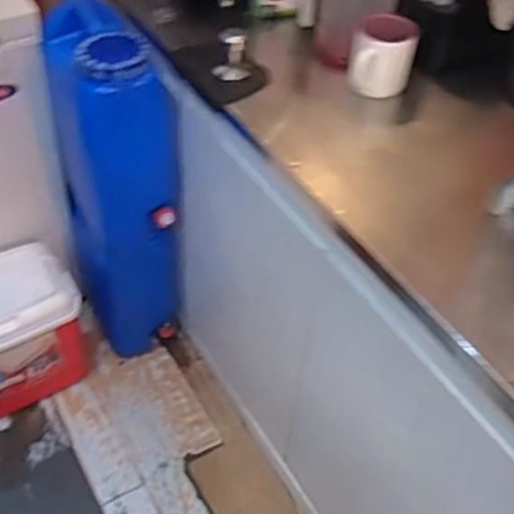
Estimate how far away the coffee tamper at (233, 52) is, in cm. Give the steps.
Edge pixels: (231, 28), (231, 81)
True size ≈ 8.7 cm
Size in the image = 81 - 28 = 53 px
Focal length ≈ 680 px
Depth = focal length * true size / size in the image = 680 * 8.7 / 53 = 111.6 cm
